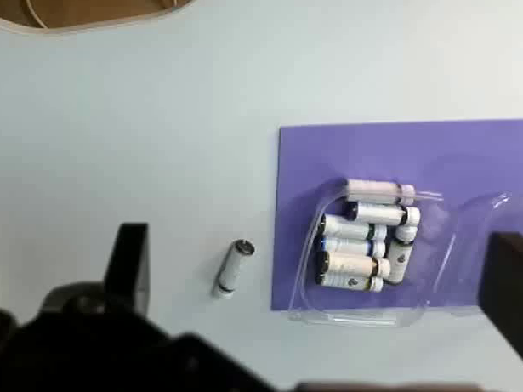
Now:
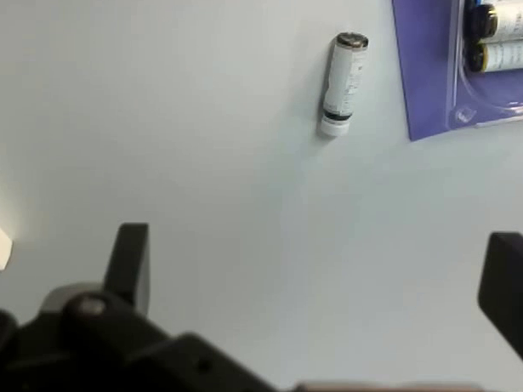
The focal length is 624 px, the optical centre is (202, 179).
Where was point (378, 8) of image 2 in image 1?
[265, 233]
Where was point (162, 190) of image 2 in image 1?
hidden
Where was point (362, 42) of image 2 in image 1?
[249, 251]
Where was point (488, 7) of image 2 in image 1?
[326, 254]
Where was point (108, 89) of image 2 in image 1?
[82, 236]
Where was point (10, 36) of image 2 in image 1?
[28, 192]
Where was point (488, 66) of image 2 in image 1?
[324, 283]
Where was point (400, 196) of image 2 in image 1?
[258, 342]
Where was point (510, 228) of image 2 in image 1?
[327, 378]
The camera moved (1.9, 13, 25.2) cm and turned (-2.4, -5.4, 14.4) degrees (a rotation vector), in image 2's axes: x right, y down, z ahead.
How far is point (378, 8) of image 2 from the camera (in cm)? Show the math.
Same point in image 1: (265, 233)
Lens distortion: small
With the camera's turn undone = (265, 233) rotated by (2.4, 5.4, -14.4) degrees = (333, 183)
Parallax in y = 183 − 8 = 175 px
Pixels from centre = 183 − 179 = 4 px
Depth = (focal length × move down − pixels from centre × move ahead) ÷ parallax = (624 × 13 − 4 × 25.2) ÷ 175 = (8112 − 100.8) ÷ 175 = 8011.2 ÷ 175 = 45.8 cm
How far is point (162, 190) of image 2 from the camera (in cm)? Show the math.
Same point in image 1: hidden, so can't triangulate
Depth by eye ≈ 53.7 cm
